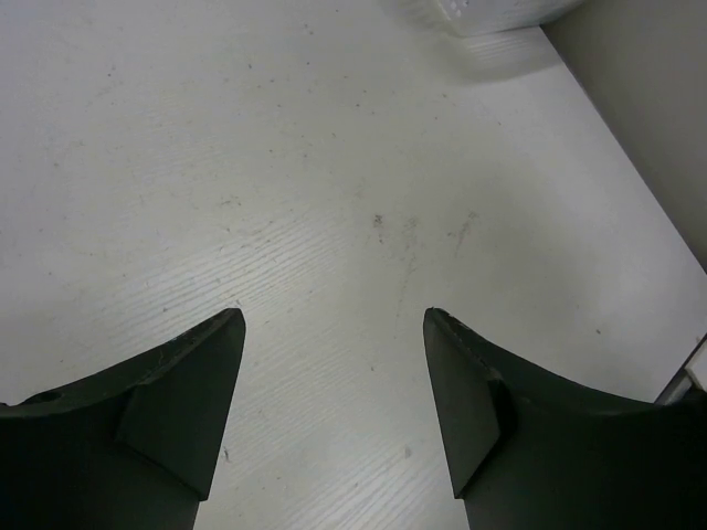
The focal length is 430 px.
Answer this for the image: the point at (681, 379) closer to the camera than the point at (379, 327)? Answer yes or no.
no
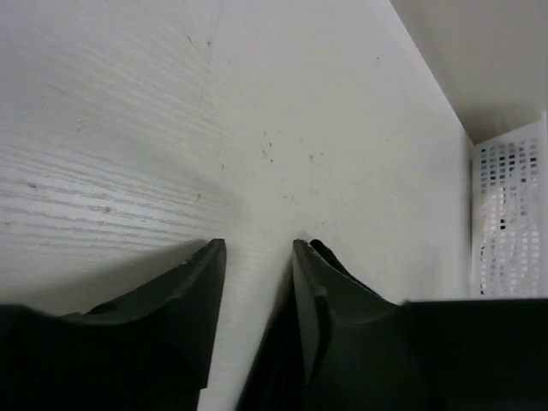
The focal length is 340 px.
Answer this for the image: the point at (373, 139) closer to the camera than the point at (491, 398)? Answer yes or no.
no
